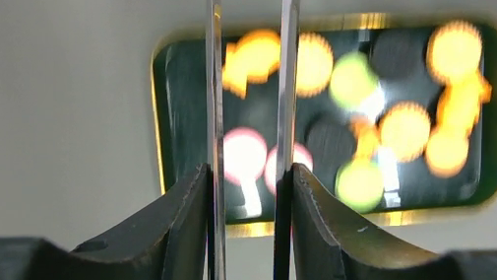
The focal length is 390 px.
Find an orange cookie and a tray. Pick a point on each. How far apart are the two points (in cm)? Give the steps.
Orange cookie: pixel (404, 125), depth ≈ 35.1 cm
Tray: pixel (424, 194), depth ≈ 37.4 cm
Offset across the image ≈ 7.3 cm
Depth offset = 37.4 - 35.1 = 2.3 cm
Total distance = √(offset across the image² + depth offset²) = √(7.3² + 2.3²) = 7.7 cm
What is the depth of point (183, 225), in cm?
9.1
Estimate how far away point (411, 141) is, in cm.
35.4
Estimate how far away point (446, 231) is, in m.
0.387
